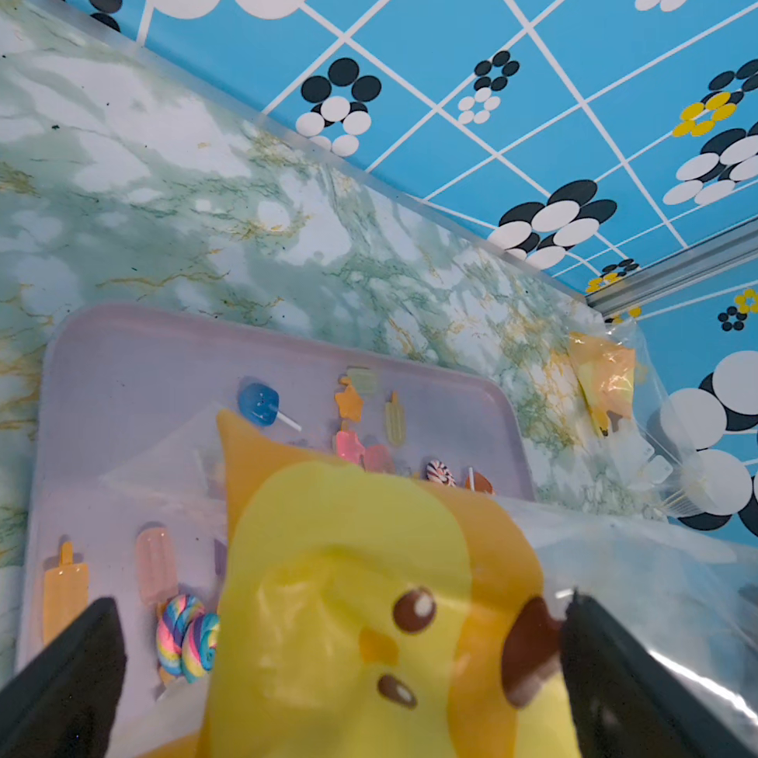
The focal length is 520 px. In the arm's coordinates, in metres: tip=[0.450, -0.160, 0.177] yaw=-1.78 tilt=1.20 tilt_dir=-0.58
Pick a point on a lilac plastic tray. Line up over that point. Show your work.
Lilac plastic tray: pixel (140, 365)
Going straight down, the gripper lands at: (41, 661)
Gap right in the image ≈ 0.010 m
Gap up in the image ≈ 0.119 m
Image right, in the arm's axes = (cos(yaw), sin(yaw)) = (cos(-1.78), sin(-1.78)) = (-0.208, -0.978)
Image up, in the arm's axes = (-sin(yaw), cos(yaw)) = (0.978, -0.208)
Move = gap right * image right + gap up * image up = 0.010 * (-0.208, -0.978) + 0.119 * (0.978, -0.208) = (0.114, -0.035) m
Goal = tip + move = (0.450, -0.160) + (0.114, -0.035) = (0.564, -0.195) m
Length of the move = sqrt(0.114^2 + (-0.035)^2) = 0.119 m
Lined up before the move (within 0.02 m)? 0.119 >= 0.02, so no
